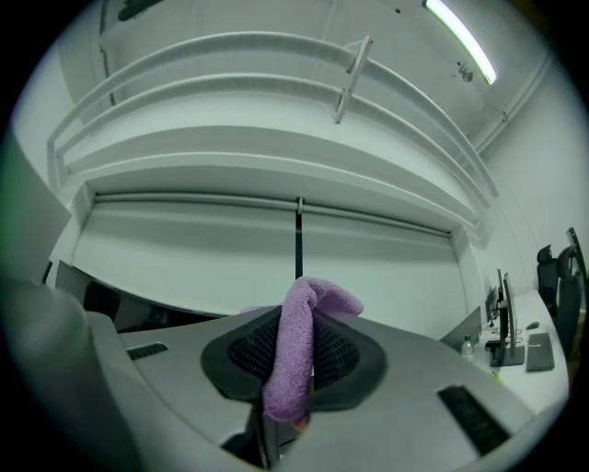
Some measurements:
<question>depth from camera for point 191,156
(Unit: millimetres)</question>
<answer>Approximately 578 mm.</answer>
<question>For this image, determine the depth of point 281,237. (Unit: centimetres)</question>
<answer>Approximately 73.4 cm.</answer>
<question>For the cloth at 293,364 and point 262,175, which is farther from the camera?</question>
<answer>Point 262,175.</answer>
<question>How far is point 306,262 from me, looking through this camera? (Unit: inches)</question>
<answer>Approximately 27.6 in.</answer>
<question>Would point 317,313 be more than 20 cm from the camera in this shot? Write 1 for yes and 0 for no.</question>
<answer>0</answer>
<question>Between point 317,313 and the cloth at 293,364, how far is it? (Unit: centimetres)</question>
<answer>Approximately 3.9 cm.</answer>
